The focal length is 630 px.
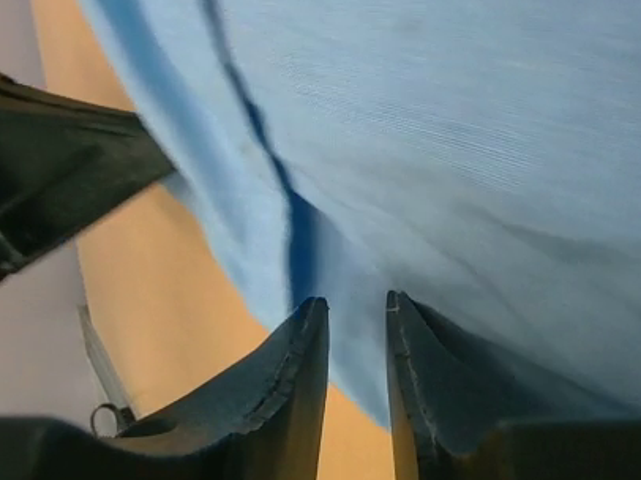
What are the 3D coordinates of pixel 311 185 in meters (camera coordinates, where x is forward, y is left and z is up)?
(0.152, 0.002, 0.013)

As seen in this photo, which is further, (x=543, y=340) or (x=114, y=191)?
(x=114, y=191)

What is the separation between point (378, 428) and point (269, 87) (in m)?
0.103

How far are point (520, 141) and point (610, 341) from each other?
0.036m

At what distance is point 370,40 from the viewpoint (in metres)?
0.117

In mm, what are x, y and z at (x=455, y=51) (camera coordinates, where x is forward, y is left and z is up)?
(102, -23, 31)

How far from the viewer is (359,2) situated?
0.382 ft

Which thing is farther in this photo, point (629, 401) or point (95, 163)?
point (95, 163)

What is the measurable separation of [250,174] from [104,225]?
37.0 cm

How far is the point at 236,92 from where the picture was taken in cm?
16.7

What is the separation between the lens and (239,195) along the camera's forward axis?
0.191 m

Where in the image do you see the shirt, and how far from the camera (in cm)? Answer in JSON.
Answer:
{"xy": [550, 52], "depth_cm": 8.7}

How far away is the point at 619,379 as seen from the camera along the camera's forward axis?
0.099 meters

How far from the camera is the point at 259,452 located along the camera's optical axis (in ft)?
0.204

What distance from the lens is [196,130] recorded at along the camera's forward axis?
0.200 m

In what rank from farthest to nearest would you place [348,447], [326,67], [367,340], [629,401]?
[348,447]
[367,340]
[326,67]
[629,401]

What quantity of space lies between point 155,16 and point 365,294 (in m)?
0.103

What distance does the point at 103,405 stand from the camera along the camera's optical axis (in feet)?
2.531
